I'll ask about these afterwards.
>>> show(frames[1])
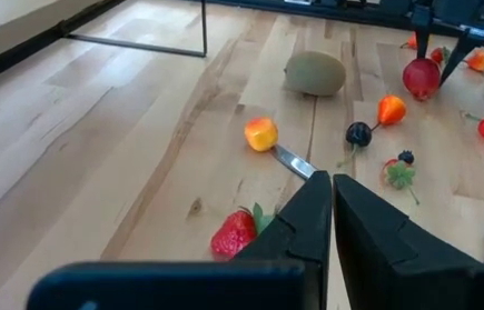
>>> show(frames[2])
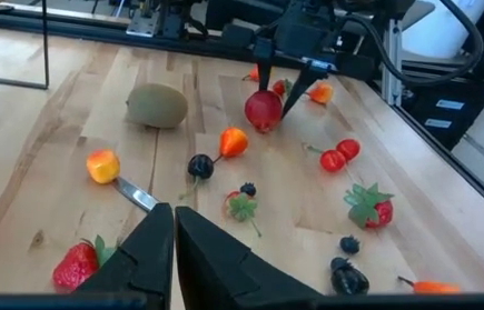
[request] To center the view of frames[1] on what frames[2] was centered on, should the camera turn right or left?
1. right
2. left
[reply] 1
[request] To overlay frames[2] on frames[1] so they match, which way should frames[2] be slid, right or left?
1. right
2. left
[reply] 1
